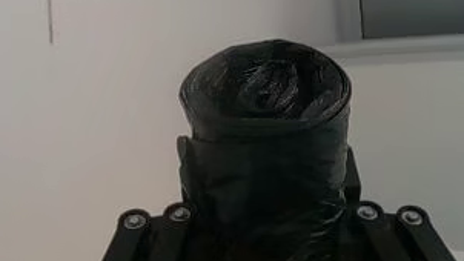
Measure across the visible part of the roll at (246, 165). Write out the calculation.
Actual size ~ 4.2 cm
Opposite edges: (182, 165), (346, 165)
Apparent size = 346 - 182 = 164 px
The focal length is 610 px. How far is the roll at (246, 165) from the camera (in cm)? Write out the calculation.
Depth = focal length * actual size / apparent size = 610 * 4.2 / 164 = 15.6 cm
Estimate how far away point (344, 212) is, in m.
0.159
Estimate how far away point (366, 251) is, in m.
0.155
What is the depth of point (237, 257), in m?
0.154
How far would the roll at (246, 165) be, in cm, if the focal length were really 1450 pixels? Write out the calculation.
Depth = focal length * actual size / apparent size = 1450 * 4.2 / 164 = 37.1 cm
